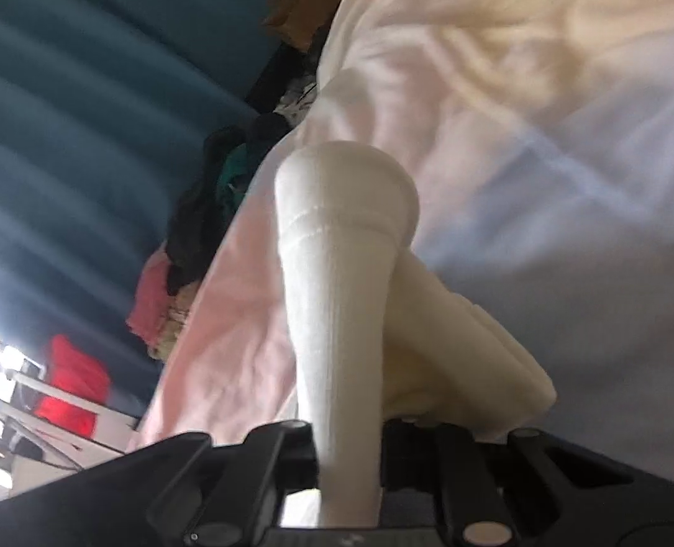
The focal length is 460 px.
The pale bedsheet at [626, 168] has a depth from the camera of 200 millimetres.
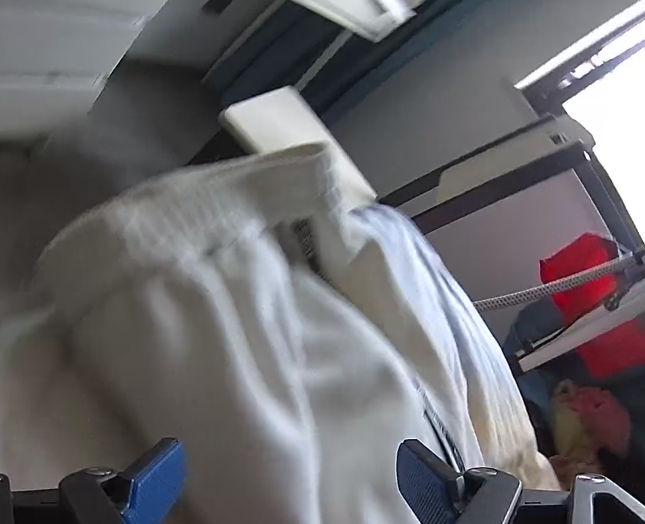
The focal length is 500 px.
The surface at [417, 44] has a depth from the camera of 1681 millimetres.
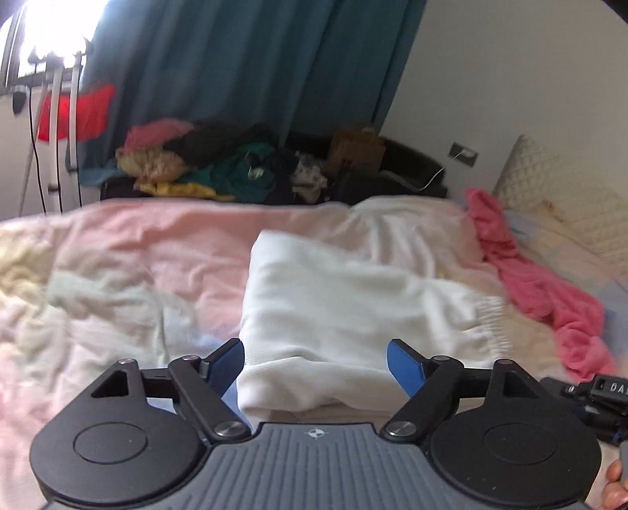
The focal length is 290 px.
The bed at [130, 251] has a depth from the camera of 364 millimetres.
